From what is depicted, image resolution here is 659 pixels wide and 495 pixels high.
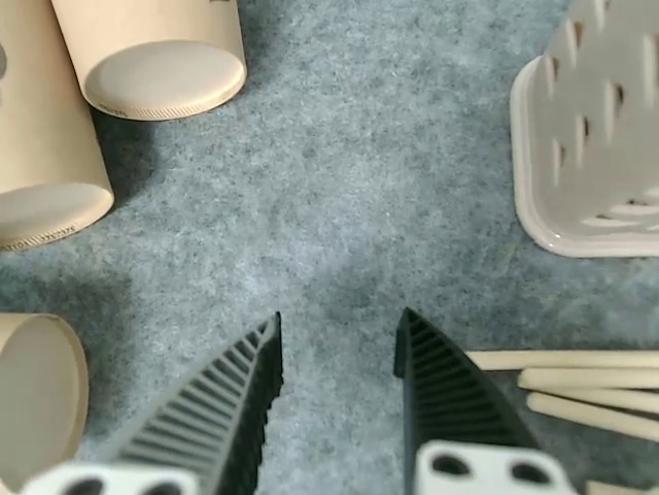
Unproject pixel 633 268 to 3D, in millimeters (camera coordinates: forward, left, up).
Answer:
(149, -99, -8)

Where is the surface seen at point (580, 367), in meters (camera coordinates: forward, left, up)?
(0.134, -0.074, -0.035)

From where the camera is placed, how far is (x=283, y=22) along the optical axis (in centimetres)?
16.5

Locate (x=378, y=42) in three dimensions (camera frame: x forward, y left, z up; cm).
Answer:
(16.1, -2.0, 6.8)

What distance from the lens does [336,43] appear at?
16.2 centimetres

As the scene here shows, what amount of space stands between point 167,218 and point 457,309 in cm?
10.4

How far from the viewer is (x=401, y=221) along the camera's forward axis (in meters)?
0.156

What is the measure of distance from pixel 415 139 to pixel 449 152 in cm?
1.2

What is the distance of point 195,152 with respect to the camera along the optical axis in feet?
0.544

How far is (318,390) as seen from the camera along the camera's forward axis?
0.156 m

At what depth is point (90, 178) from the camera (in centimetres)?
14.7

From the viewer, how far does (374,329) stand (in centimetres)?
15.5

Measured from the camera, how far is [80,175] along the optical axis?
0.474 feet

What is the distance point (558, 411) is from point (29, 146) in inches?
6.70

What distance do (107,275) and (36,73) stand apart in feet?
0.225

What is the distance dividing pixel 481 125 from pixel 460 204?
0.027 m

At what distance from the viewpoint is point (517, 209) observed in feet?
0.496

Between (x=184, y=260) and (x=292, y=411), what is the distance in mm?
63
